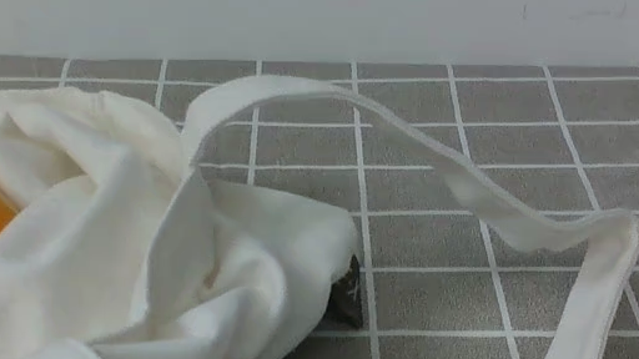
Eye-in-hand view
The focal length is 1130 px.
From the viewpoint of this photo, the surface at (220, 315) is 12.5 inches away.
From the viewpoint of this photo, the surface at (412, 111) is 22.4 inches away.
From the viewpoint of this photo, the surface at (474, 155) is 21.1 inches away.
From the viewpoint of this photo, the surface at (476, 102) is 22.8 inches away.
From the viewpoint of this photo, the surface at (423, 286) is 17.4 inches away.
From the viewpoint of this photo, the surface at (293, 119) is 21.6 inches away.
